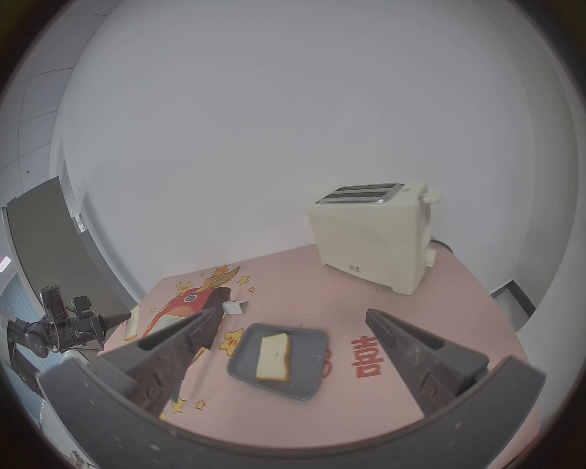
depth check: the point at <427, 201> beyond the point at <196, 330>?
yes
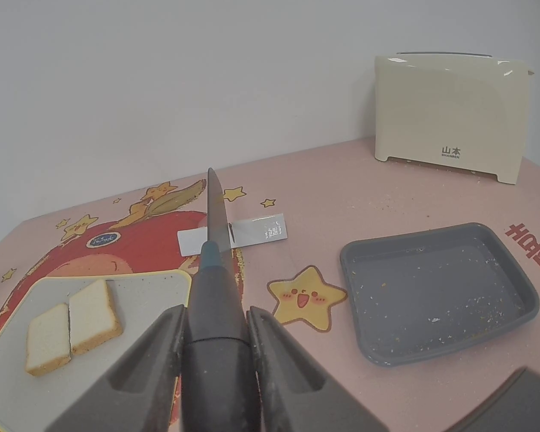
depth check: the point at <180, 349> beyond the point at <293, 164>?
no
